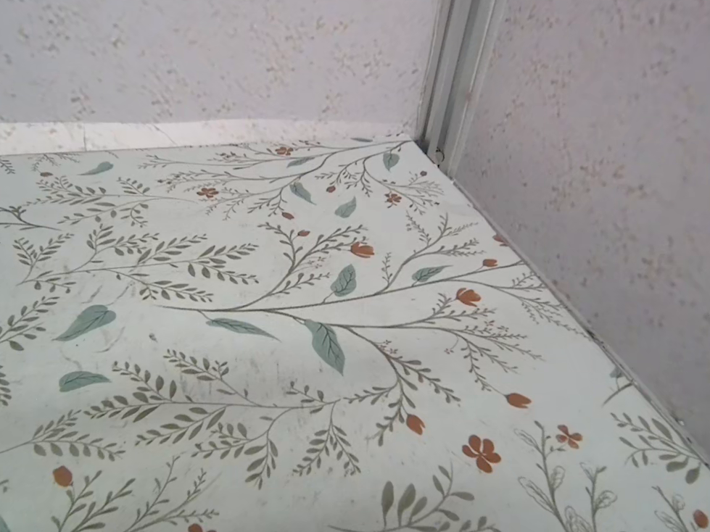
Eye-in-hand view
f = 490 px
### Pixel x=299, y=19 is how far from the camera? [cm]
44.4

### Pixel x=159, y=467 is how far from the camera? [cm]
19.3

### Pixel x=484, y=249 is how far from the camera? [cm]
34.9

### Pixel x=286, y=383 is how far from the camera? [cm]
23.6

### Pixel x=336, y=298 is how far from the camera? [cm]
29.0

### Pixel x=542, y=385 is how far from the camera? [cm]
25.9

